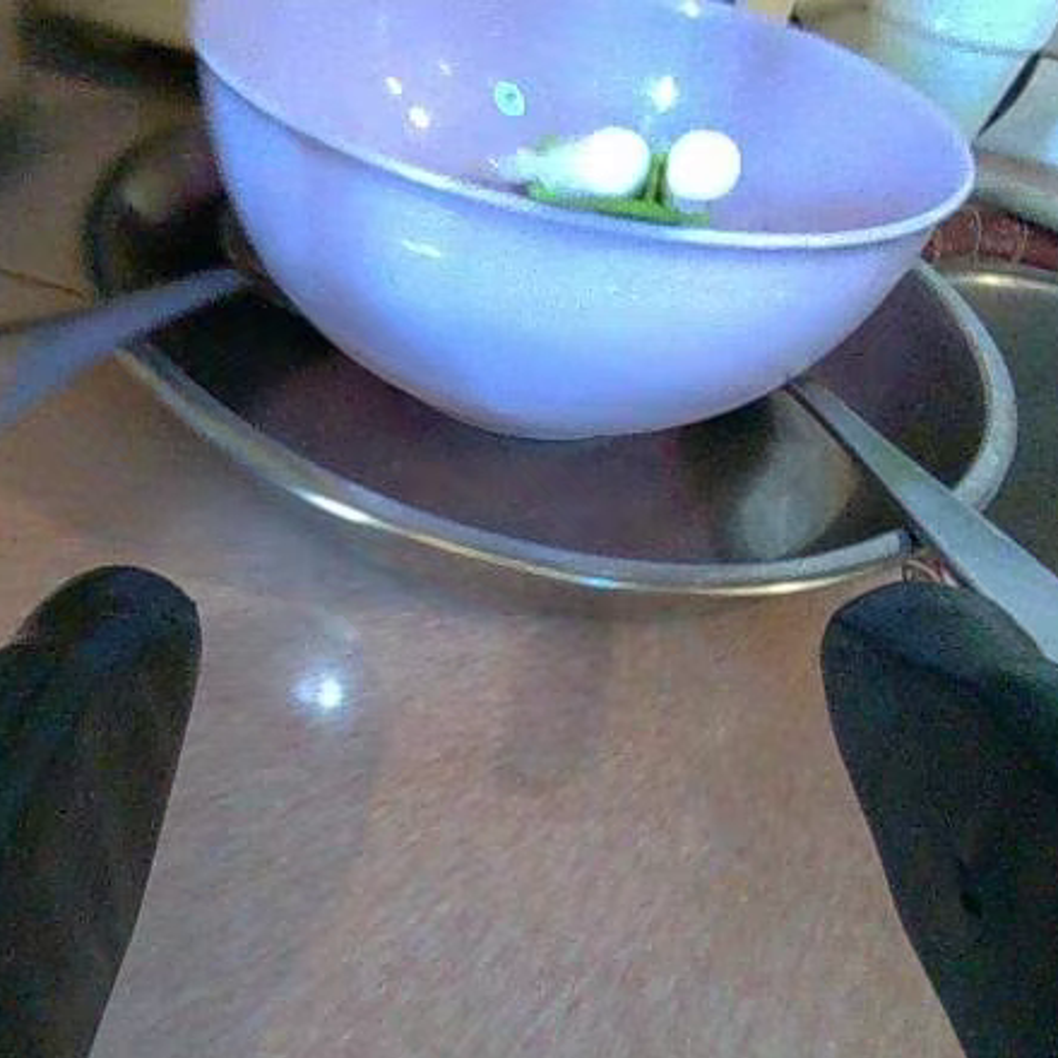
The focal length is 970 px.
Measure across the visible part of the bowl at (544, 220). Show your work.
Real size: about 10.9 cm
Endpoints: (234, 220), (943, 220)
Size in the image = 943 - 234 = 709 px
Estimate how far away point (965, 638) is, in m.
0.084
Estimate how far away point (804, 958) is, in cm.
13.6
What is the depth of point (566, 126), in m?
0.223
